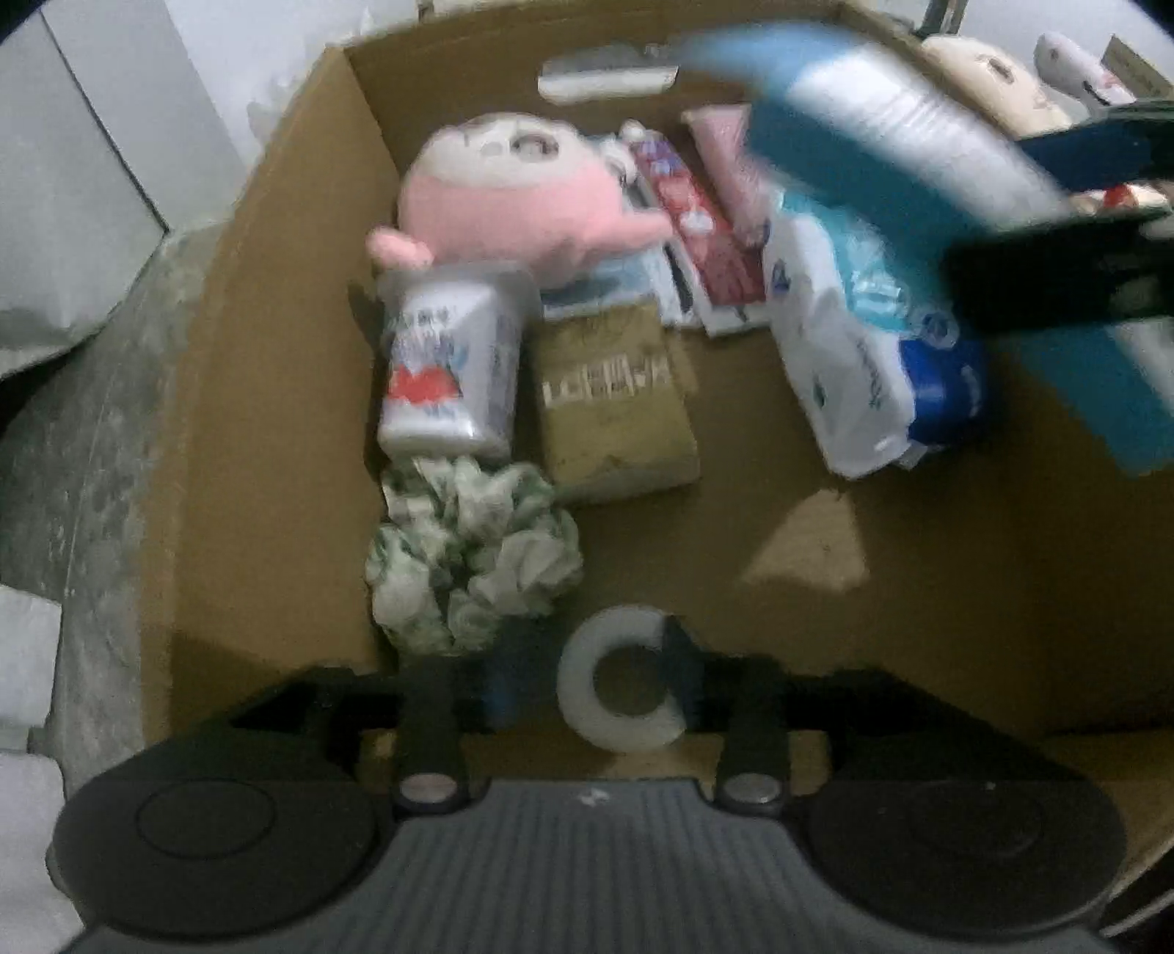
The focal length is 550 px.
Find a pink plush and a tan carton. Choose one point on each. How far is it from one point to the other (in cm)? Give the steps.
Pink plush: pixel (513, 198), depth: about 18.6 cm
Tan carton: pixel (616, 396), depth: about 19.1 cm
Difference across the image: about 8.6 cm
Depth difference = 19.1 - 18.6 = 0.5 cm
Distance = sqrt(difference across the image^2 + depth difference^2) = sqrt(8.6^2 + 0.5^2) = 8.6 cm
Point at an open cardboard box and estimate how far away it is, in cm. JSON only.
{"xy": [279, 352], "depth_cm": 14.4}
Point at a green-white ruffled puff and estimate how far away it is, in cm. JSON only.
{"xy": [469, 558], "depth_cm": 17.1}
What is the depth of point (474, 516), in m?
0.167
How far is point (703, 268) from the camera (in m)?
0.230
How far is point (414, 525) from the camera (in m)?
0.182
